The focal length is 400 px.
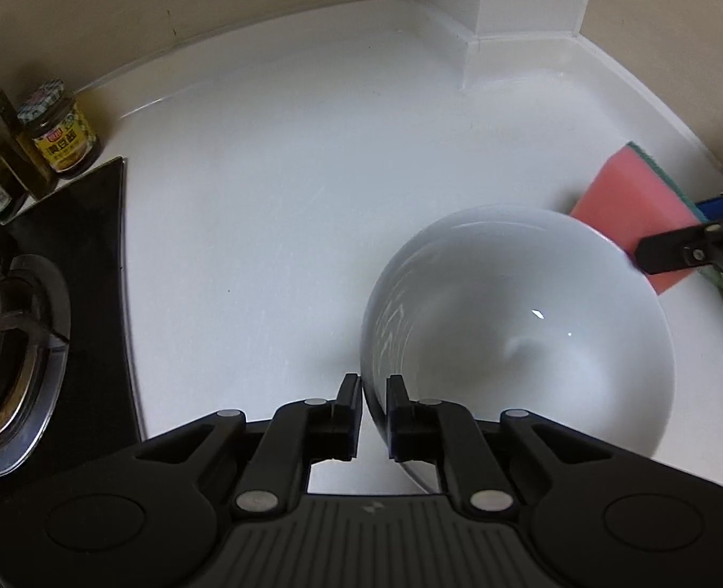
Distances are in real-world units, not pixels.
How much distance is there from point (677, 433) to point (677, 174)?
0.838 feet

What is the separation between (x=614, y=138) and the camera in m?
0.34

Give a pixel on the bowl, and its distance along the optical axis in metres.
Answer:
(526, 328), 0.210 metres

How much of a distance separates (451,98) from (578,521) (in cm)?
39.7

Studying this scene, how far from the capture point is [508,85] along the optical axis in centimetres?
37.8

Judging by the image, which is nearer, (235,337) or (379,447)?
(379,447)

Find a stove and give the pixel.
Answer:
(3,333)

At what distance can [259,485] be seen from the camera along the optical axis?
0.07 metres

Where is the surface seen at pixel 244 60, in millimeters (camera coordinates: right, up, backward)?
(-141, 275, -402)

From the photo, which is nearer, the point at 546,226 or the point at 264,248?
the point at 546,226

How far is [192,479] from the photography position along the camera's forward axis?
0.07 metres

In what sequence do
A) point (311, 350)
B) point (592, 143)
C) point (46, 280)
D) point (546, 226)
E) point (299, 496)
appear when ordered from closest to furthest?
point (299, 496) < point (546, 226) < point (311, 350) < point (46, 280) < point (592, 143)

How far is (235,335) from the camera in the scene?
256mm

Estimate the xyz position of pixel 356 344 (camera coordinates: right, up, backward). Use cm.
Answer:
(-0.3, -3.1, -24.9)

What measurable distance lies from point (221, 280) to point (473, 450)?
24.0 centimetres

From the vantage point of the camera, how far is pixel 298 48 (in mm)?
414

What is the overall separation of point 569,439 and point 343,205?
0.25 metres

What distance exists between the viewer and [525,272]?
0.20 metres

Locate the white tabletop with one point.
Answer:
(280,200)

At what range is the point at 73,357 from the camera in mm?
245
